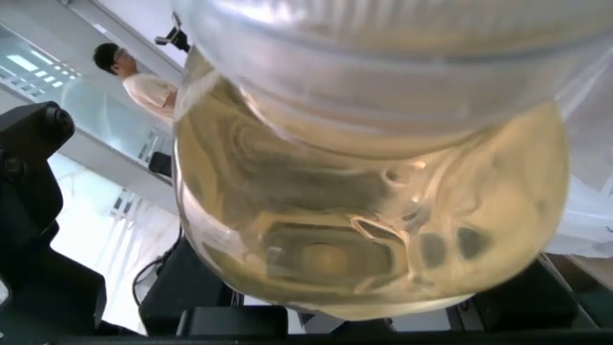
Question: From the camera's point of view, is pixel (75, 316) more than 100 millimetres away?
Answer: yep

Question: How far is pixel (88, 295) from me, looking through this camera (mm)? Roughly is fine.
Answer: 247

Question: For the log: distance between pixel (596, 216) and pixel (588, 169) (mm)? Roughly is fine.
Answer: 136

Question: Depth to pixel (588, 169), please. Measure in mm. Roughly is fine.
Answer: 471

